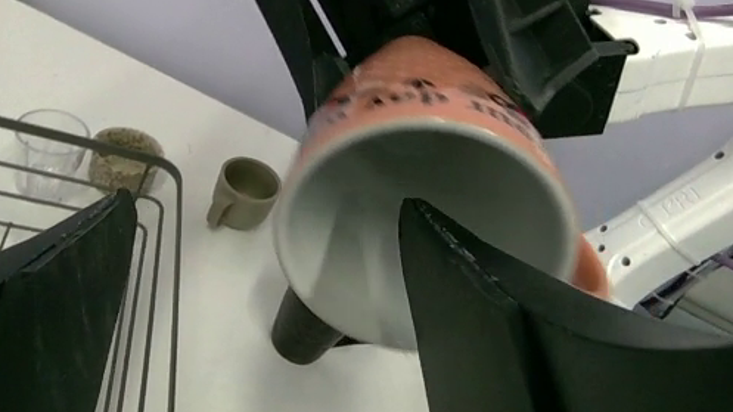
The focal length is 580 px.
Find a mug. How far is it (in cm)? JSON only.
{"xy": [416, 124], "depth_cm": 12.0}
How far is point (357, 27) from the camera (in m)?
0.270
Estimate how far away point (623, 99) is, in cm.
33.7
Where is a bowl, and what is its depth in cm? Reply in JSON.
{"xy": [111, 173], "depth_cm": 55.2}
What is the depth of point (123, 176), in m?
0.554
